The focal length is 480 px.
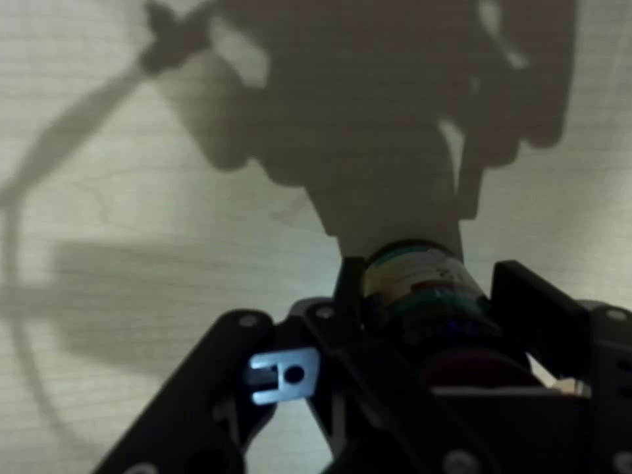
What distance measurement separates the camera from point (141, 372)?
20.1 centimetres

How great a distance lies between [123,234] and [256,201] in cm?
5.0

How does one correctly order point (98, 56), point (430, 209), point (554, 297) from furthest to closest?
point (430, 209) → point (98, 56) → point (554, 297)

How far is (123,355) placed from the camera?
19.8cm

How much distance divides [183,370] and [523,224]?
0.141 m

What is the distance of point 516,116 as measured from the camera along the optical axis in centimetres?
17.1

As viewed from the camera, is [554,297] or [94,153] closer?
[554,297]

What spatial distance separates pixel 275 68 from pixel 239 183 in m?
0.042

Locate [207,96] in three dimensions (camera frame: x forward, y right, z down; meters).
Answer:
(0.165, -0.036, -0.047)

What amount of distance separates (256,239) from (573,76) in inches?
5.05

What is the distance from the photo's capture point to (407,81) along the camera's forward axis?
0.542 ft

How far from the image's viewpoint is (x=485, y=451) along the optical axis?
71 millimetres

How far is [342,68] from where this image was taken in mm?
163

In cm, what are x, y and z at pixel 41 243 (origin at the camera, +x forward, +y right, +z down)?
(18.0, -9.8, 0.3)

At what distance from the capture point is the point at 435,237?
18.6cm

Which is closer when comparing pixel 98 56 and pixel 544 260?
pixel 98 56

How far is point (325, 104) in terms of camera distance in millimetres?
167

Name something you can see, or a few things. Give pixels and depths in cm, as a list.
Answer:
- dark brown bottle (424,289): 14.5 cm
